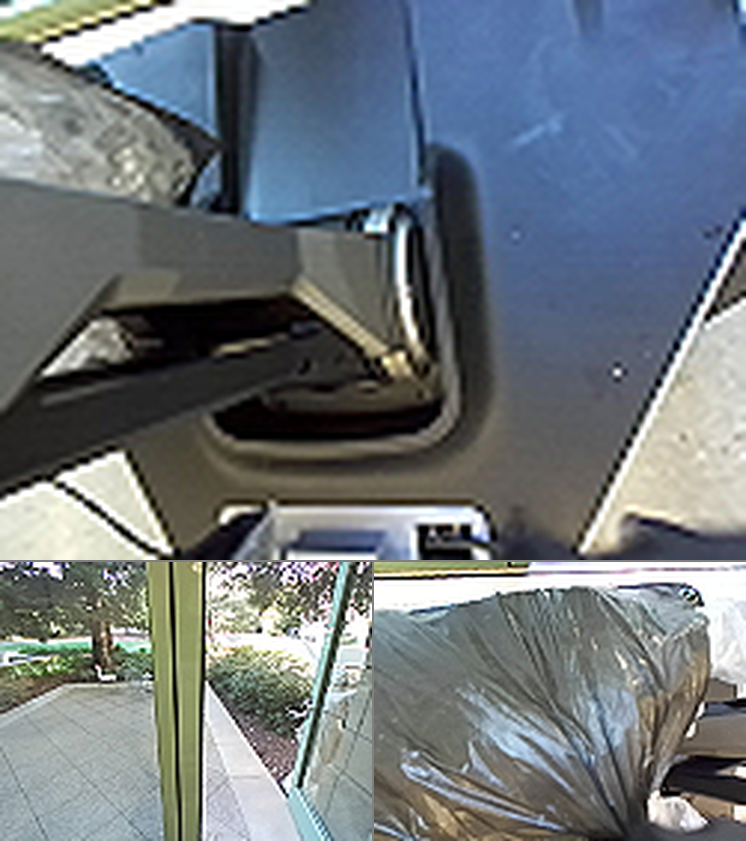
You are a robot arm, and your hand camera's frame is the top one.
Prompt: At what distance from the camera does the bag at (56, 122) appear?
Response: ~26.7 cm.

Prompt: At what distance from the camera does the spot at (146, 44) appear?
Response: ~54.6 cm.

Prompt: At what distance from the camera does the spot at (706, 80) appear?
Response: ~34.7 cm.

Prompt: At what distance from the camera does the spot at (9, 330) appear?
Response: ~12.9 cm.

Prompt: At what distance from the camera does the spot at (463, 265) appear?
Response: ~38.5 cm.

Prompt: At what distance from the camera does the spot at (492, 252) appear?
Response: ~38.0 cm.

